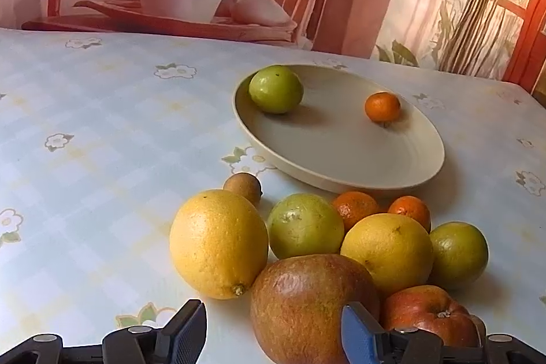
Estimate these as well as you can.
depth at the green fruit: 369mm
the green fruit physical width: 47mm
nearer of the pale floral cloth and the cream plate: the pale floral cloth
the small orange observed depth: 405mm
